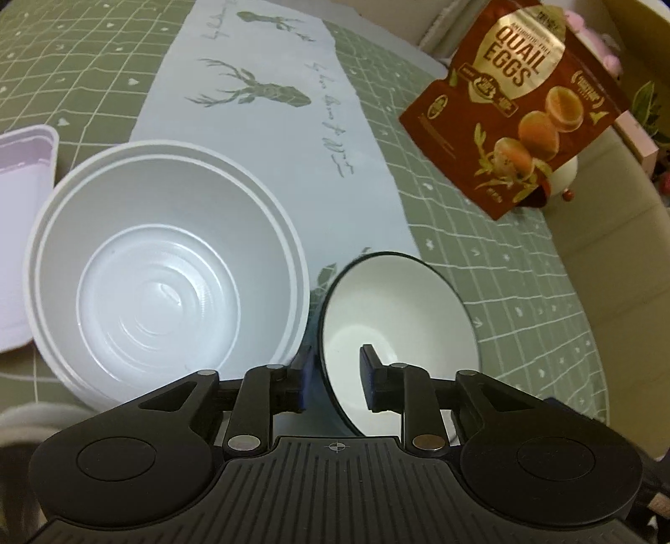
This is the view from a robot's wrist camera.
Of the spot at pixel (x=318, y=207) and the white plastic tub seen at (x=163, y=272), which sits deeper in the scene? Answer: Of the pair the spot at pixel (x=318, y=207) and the white plastic tub seen at (x=163, y=272), the one farther out is the spot at pixel (x=318, y=207).
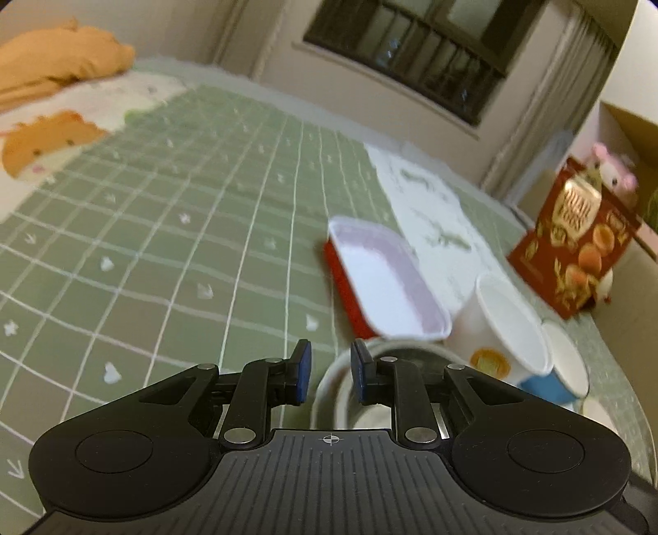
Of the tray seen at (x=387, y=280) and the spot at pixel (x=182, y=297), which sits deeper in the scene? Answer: Of the pair the tray seen at (x=387, y=280) and the spot at pixel (x=182, y=297), the one farther out is the tray seen at (x=387, y=280).
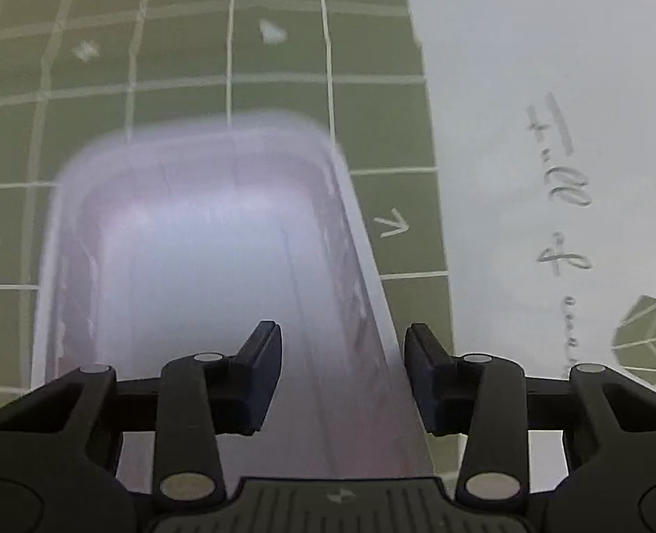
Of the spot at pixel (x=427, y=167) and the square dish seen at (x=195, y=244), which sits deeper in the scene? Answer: Of the pair the spot at pixel (x=427, y=167) and the square dish seen at (x=195, y=244), the one farther out is the spot at pixel (x=427, y=167).
